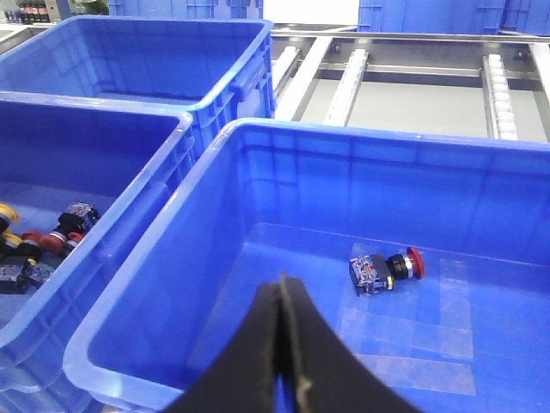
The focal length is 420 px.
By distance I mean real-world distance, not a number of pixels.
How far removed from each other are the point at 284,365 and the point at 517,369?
16.28 inches

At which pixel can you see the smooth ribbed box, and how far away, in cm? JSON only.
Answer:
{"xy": [155, 259], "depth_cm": 35.3}

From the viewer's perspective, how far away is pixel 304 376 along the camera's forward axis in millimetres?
71

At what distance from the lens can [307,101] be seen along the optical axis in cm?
86.8

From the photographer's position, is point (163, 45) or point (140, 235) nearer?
point (140, 235)

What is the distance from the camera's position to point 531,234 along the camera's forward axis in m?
0.466

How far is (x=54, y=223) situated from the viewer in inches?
24.49

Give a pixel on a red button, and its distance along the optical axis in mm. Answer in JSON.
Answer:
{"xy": [387, 268], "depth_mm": 477}

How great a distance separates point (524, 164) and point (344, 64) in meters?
0.712

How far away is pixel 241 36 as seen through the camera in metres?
0.760

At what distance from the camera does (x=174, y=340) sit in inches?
15.95

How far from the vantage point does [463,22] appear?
1272 mm

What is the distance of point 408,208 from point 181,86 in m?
0.564

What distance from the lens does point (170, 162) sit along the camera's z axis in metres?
0.464

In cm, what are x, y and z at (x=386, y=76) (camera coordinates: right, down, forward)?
(27.3, -28.9, 102.2)

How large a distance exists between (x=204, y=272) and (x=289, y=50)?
0.757 meters

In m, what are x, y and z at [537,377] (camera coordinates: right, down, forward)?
(0.251, 0.171, 0.404)

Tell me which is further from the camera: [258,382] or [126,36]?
[126,36]

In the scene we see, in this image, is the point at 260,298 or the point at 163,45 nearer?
the point at 260,298
